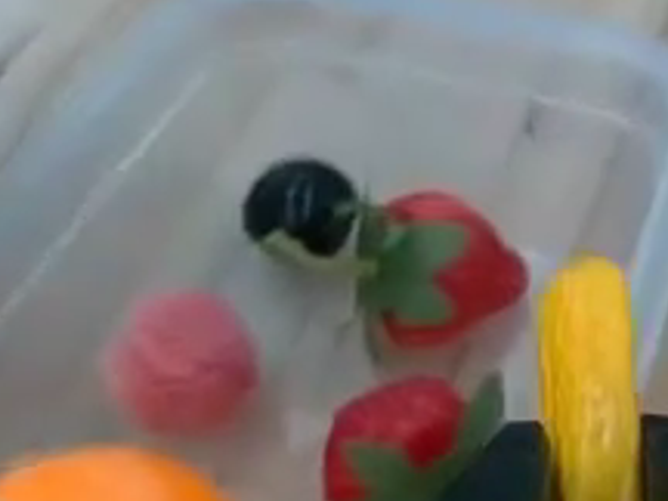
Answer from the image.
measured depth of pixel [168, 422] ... 200 mm.
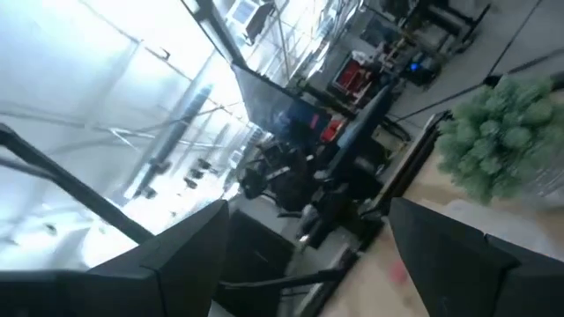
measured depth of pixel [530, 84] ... 297 mm.
